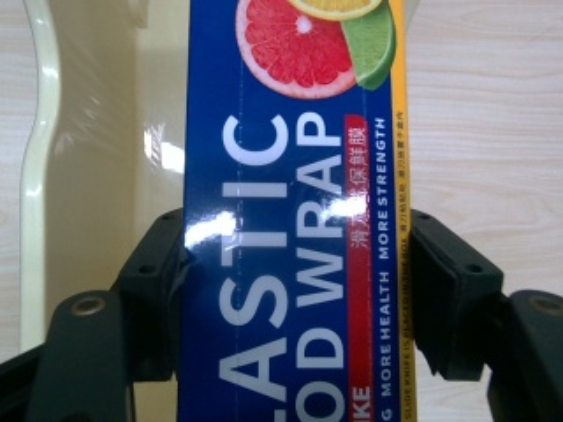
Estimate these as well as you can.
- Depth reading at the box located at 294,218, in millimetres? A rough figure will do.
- The box located at 294,218 has a depth from the camera of 85 millimeters.
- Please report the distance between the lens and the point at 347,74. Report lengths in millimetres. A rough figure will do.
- The distance from the camera to the point at 347,74 comes out to 90 millimeters.
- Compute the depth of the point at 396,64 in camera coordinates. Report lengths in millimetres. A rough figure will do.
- The distance from the camera to the point at 396,64 comes out to 92 millimeters.
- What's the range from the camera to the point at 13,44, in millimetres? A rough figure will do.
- From the viewpoint of this photo, the point at 13,44 is 287 millimeters away.
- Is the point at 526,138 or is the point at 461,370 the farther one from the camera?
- Of the point at 526,138 and the point at 461,370, the camera is farther from the point at 526,138.
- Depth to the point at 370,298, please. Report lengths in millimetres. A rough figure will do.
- In this image, the depth of the point at 370,298 is roughly 84 millimeters.
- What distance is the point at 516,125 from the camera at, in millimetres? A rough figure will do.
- From where the picture was taken, the point at 516,125 is about 365 millimeters away.
